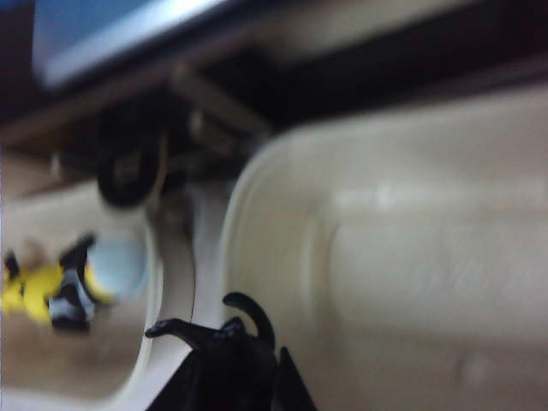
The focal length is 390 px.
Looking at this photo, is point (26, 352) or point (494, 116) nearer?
point (494, 116)

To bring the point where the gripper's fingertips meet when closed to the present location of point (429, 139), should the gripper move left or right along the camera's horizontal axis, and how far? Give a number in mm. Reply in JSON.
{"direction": "right", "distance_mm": 66}

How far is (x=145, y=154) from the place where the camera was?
0.17 metres

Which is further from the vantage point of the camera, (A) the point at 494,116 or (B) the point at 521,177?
(B) the point at 521,177

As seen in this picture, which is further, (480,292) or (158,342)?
(158,342)

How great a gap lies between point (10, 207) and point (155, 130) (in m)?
0.16

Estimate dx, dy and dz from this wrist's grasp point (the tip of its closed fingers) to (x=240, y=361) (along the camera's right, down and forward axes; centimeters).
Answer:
(-0.1, 0.3, 0.4)

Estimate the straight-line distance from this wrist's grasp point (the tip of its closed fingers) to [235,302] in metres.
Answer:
0.04

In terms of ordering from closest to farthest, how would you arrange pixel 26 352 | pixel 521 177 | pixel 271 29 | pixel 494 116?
pixel 271 29 < pixel 494 116 < pixel 521 177 < pixel 26 352

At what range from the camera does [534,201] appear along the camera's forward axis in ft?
0.52

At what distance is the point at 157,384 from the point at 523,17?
255 mm

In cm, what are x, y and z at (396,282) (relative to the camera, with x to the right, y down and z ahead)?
(5.4, 3.6, 17.8)

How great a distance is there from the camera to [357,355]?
18.3 centimetres

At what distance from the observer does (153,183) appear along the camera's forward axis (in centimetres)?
16.2

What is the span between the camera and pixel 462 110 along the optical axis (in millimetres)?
132

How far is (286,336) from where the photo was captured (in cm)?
18.3

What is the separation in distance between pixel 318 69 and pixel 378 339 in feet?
0.41

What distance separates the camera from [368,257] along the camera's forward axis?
187 mm

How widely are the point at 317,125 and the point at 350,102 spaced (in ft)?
0.06

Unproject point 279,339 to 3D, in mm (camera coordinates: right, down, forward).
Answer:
(0, 63, 180)

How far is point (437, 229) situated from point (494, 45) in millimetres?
76

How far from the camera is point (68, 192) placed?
227mm

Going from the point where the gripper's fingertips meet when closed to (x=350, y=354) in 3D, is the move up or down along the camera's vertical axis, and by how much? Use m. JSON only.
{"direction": "down", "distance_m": 0.033}

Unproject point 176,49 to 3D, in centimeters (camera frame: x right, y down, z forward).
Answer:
(-3.0, -4.5, 11.3)

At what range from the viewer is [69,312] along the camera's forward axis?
9.09 inches

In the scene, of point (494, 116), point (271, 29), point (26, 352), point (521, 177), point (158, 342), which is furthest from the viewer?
point (26, 352)
